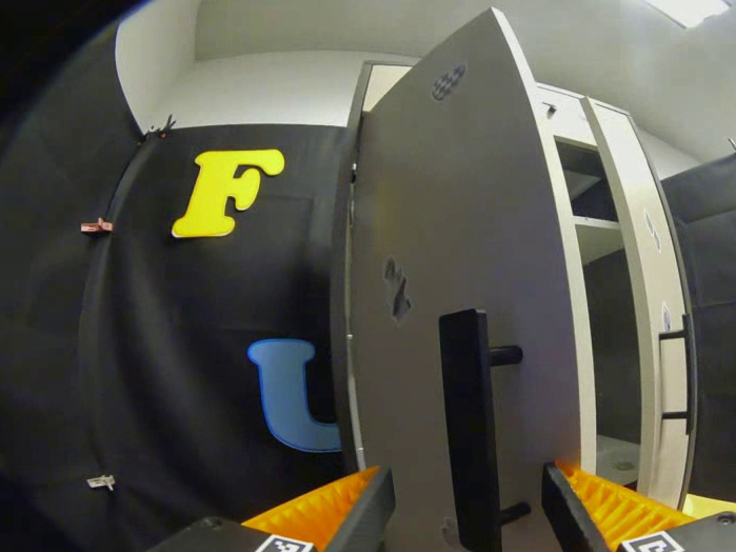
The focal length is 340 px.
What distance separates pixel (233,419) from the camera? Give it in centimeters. 67.3 centimeters
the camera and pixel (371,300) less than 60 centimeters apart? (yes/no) yes
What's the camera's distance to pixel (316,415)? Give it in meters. 0.712 meters
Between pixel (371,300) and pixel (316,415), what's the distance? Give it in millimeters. 524 millimeters
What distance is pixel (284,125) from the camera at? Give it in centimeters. 90.6 centimeters
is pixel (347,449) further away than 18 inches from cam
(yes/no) no
